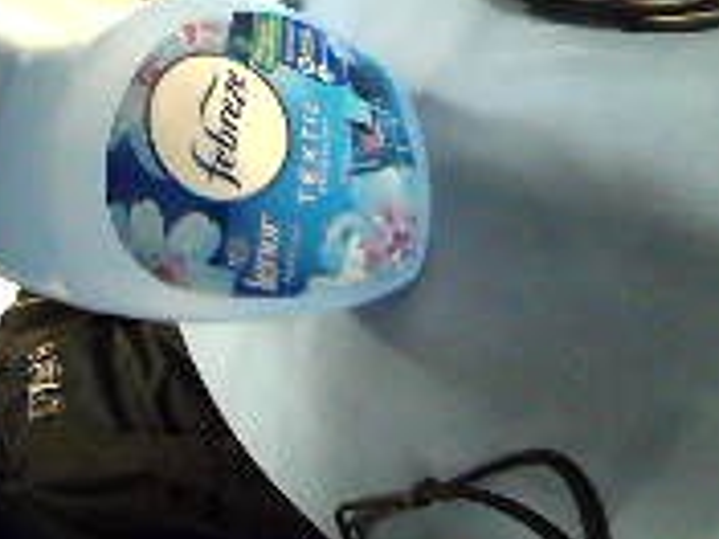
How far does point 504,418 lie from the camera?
3.78 inches

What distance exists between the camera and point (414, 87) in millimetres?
106

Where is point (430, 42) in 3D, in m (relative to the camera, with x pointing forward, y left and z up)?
(0.097, -0.027, 0.089)

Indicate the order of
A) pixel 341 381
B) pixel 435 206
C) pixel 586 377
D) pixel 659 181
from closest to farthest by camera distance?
pixel 659 181
pixel 586 377
pixel 435 206
pixel 341 381

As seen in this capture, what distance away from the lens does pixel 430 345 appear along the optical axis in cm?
11.5

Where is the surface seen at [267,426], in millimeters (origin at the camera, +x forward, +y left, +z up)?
(213, 64, -113)

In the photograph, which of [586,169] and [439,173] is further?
[439,173]

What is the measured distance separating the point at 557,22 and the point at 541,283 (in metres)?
0.085

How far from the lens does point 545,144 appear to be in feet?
0.250

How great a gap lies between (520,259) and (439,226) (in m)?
0.032

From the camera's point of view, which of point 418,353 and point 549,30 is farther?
point 418,353

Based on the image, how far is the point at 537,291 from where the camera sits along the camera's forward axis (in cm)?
8.5

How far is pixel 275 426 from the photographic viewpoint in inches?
8.08

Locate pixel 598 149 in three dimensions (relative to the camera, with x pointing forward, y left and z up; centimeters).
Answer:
(6.5, -6.7, 2.9)

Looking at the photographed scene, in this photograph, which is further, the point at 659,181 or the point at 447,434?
the point at 447,434

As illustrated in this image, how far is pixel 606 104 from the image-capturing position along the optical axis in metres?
0.060

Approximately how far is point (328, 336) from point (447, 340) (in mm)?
66

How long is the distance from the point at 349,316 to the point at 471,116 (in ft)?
0.331

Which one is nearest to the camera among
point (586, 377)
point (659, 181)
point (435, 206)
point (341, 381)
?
point (659, 181)

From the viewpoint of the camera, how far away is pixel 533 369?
0.088m

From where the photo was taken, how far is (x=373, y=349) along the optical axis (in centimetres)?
13.6

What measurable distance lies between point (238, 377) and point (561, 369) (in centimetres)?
21.3

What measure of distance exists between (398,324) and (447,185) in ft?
0.190
